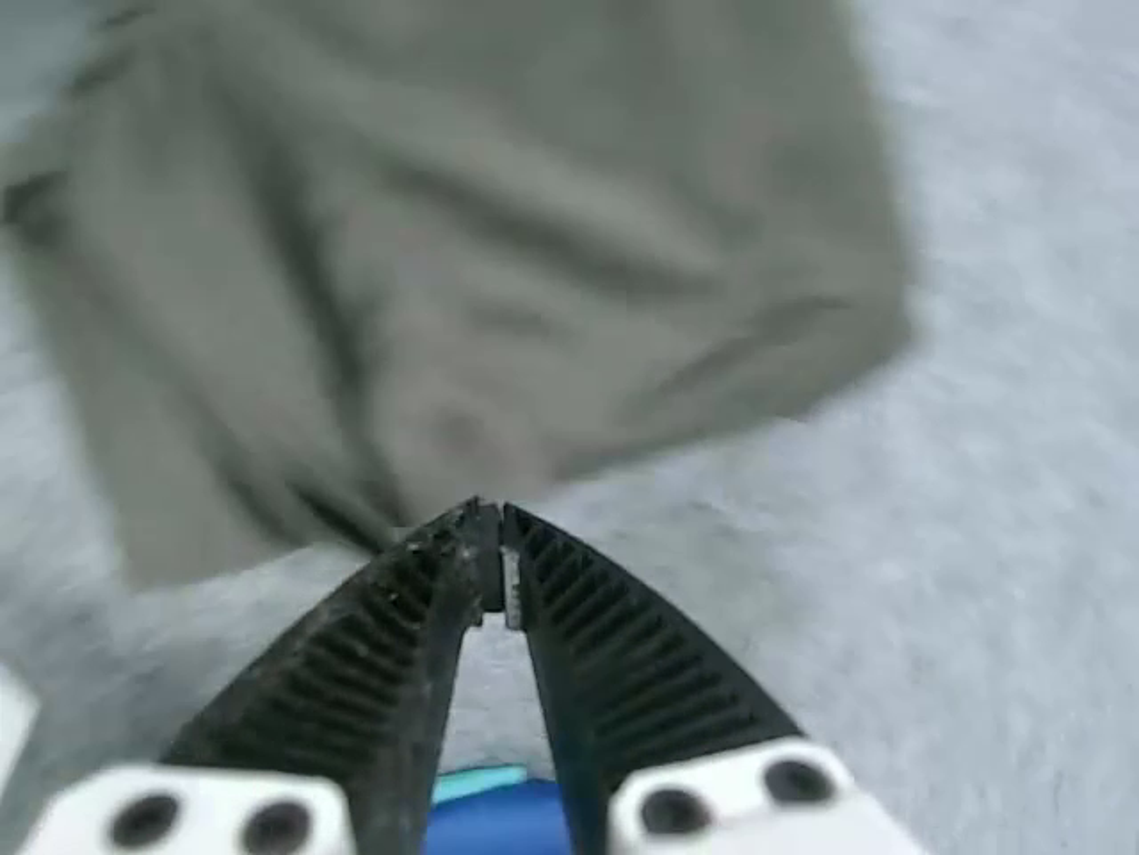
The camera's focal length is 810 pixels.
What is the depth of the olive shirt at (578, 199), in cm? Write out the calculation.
True size ≈ 21.2 cm
Endpoints: (37, 315), (881, 135)
Size in the image = √((881 − 37)² + (315 − 135)²) = 863 px
Distance from the camera = focal length × true size / size in the image = 810 × 21.2 / 863 = 19.9 cm
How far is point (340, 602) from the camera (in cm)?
10.5
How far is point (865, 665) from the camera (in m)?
0.285
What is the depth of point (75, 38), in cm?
16.4
